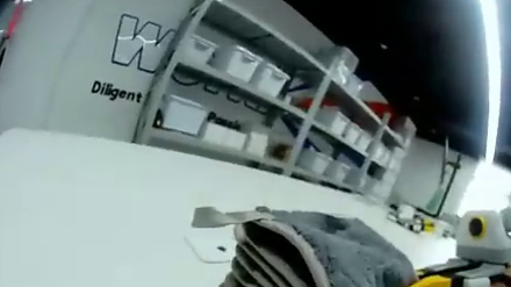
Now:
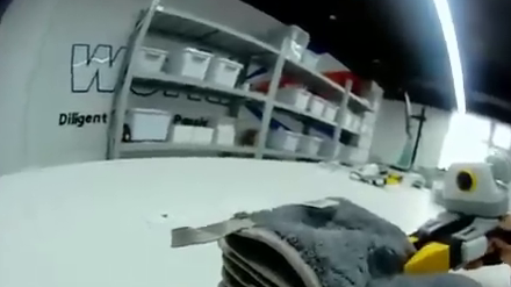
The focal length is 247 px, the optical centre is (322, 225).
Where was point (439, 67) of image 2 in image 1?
[476, 115]
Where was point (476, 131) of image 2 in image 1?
[500, 184]
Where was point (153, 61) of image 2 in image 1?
[201, 51]
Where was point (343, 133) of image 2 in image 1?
[371, 164]
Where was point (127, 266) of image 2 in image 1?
out of view
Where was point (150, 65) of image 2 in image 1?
[197, 55]
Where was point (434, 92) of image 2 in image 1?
[466, 138]
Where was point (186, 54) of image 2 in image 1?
[236, 52]
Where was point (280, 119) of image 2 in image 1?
[313, 138]
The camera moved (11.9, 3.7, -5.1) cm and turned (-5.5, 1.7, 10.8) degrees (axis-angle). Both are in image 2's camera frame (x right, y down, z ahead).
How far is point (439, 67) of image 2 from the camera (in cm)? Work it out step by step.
In image 1: (476, 115)
Lens distortion: too large to triangulate
Depth ≈ 327.2 cm
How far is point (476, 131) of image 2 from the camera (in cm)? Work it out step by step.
In image 1: (500, 184)
Lens distortion: too large to triangulate
Depth ≈ 449.9 cm
